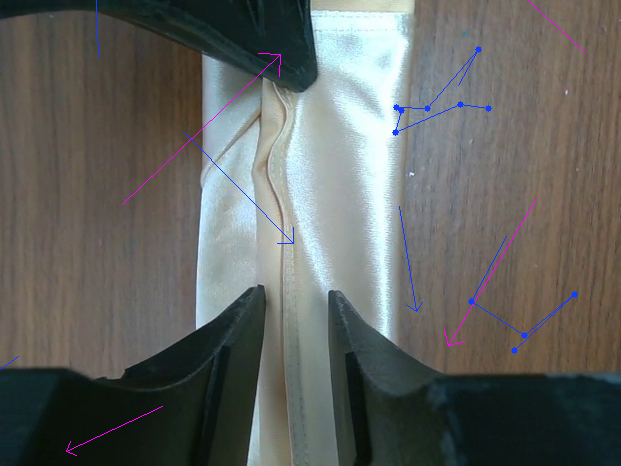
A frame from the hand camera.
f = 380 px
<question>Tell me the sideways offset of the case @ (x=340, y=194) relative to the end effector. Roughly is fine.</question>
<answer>Right: 2 cm</answer>
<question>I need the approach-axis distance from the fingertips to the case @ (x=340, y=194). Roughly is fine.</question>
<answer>4 cm</answer>
